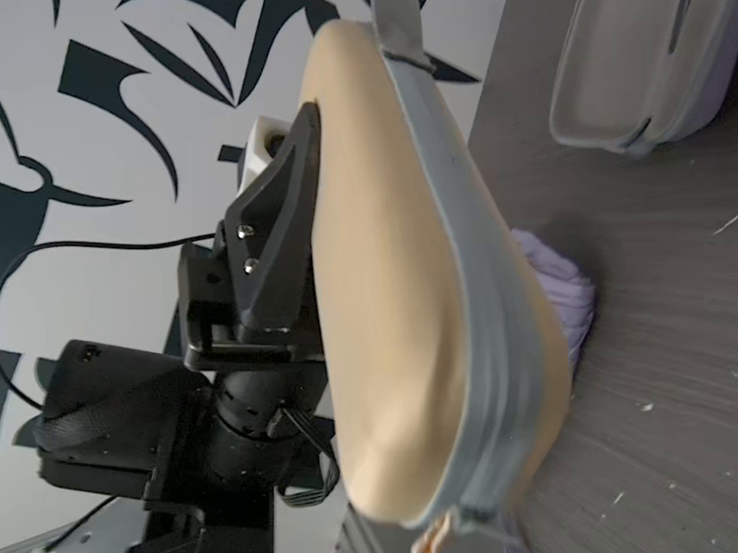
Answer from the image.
So how far away from us is pixel (x=657, y=399) in this picture (centimeters)? Roughly is fine. Just the number.

31

So how far away from us is pixel (x=200, y=335) in this picture (centimeters)? Roughly is fine. Just the number.

23

So how far away from us is pixel (x=103, y=530) in this picture (centimeters)? Roughly is fine. Just the number.

32

So how far away from us is pixel (x=181, y=15) in this picture (centimeters)? Roughly is fine. Just the number.

67

So how far away from us is pixel (x=569, y=139) in this picture (centimeters)? Roughly is fine. Just the number.

42

So how far away from us is pixel (x=18, y=390) in this picture (centimeters)? Roughly is fine. Just the number.

65

What is the direct line distance between pixel (x=200, y=335) and pixel (x=181, y=15) (centimeters)? Roughly is fine. Just the number.

55

